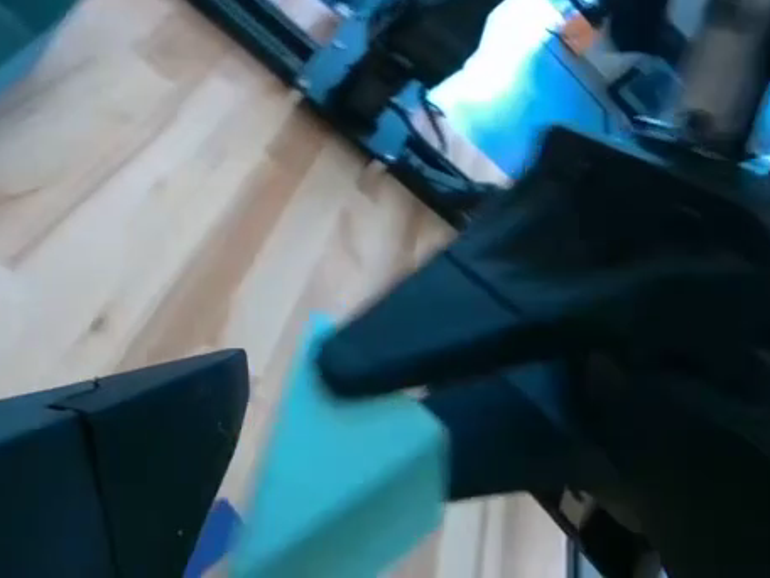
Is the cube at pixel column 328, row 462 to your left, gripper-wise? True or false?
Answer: True.
